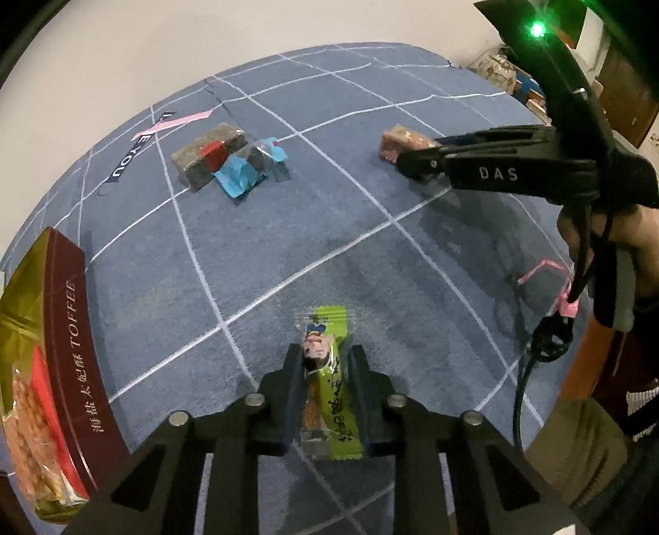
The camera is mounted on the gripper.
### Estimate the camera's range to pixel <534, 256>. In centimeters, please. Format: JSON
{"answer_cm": 15.0}

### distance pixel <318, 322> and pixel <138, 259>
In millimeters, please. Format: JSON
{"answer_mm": 148}

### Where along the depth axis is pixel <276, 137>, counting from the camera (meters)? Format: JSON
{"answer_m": 0.201}

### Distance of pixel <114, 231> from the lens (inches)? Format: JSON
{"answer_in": 6.6}

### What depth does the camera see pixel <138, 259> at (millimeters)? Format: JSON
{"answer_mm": 155}

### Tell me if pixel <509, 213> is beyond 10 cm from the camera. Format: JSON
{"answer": true}

